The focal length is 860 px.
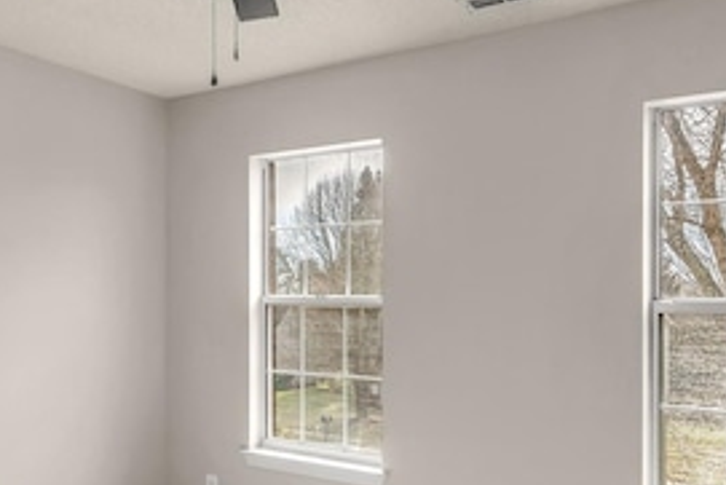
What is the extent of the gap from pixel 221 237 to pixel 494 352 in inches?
65.6

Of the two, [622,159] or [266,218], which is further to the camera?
[266,218]

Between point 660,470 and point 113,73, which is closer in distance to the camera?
point 660,470

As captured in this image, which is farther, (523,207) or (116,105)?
(116,105)

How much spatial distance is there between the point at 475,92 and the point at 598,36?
536mm

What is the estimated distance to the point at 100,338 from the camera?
4.30 metres

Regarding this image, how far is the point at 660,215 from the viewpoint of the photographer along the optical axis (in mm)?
3324

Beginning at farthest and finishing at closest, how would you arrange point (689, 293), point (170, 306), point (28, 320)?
point (170, 306) → point (28, 320) → point (689, 293)

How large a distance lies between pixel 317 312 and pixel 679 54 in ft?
6.53

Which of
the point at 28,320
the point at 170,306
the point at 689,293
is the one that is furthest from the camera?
the point at 170,306

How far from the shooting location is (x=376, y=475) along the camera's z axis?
386 cm

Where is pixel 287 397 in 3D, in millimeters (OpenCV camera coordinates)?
(-394, 800, 4341)

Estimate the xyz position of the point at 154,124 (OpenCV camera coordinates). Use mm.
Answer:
(-1159, -646, 4653)

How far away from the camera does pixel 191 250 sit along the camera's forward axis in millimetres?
4610

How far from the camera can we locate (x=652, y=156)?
3.31 m

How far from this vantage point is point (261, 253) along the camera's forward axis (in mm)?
4462

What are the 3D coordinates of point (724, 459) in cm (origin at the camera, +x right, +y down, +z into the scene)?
(128, 78, 317)

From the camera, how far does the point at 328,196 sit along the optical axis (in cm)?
426

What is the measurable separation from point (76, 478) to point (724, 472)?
9.52 feet

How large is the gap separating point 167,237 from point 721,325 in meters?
2.84

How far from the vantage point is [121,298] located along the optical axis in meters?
4.44

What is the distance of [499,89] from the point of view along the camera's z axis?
142 inches

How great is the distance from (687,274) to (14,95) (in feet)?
9.82
